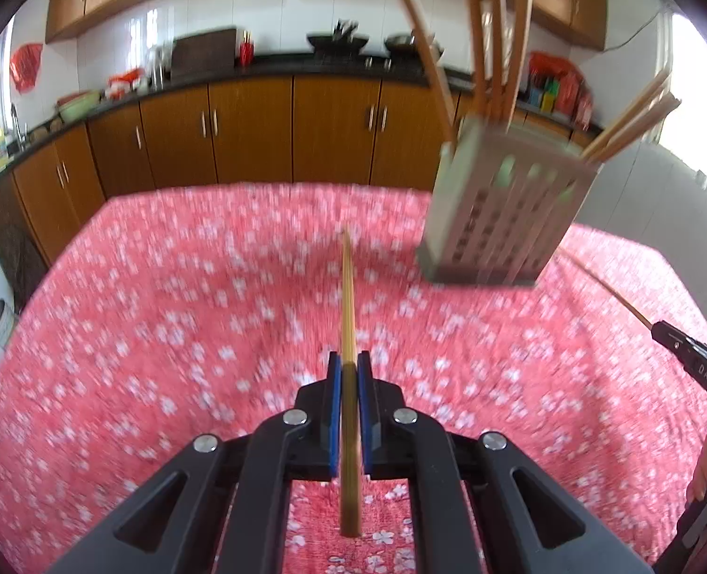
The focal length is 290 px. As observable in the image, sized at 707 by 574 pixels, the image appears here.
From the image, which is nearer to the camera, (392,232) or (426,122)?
(392,232)

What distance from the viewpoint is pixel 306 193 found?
0.326 meters

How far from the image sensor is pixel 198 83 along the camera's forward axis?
33.88 inches

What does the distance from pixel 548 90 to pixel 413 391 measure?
2156 mm

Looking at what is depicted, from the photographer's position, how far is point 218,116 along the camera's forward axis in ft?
3.262

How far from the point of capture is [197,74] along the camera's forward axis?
1095mm

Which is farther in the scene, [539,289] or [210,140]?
[210,140]

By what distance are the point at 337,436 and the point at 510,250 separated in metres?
0.209

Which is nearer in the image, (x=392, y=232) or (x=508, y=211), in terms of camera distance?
(x=508, y=211)

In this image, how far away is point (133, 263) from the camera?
22.0 centimetres

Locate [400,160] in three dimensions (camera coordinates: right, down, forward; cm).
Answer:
(22.3, -59.6, 126.0)

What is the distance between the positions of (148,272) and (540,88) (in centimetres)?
221.9

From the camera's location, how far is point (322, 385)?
0.095 m

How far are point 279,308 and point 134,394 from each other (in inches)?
4.80

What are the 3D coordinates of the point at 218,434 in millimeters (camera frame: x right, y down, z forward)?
(-75, 82, 133)

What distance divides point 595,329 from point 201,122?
1.424m

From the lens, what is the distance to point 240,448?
6.8cm

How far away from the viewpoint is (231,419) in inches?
5.55

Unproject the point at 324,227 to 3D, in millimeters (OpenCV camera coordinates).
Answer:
(-29, -59, 281)

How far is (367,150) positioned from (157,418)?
1.299m

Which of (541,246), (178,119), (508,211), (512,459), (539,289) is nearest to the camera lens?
(512,459)

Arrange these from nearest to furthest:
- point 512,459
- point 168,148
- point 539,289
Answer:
point 512,459
point 539,289
point 168,148

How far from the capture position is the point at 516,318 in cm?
21.7
